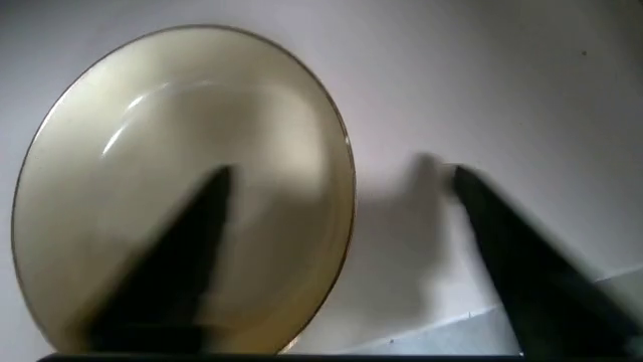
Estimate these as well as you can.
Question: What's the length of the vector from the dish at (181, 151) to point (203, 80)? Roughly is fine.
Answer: 4 cm

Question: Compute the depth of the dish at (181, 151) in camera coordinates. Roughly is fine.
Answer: 17 cm

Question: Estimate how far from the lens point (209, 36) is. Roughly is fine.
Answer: 16 cm

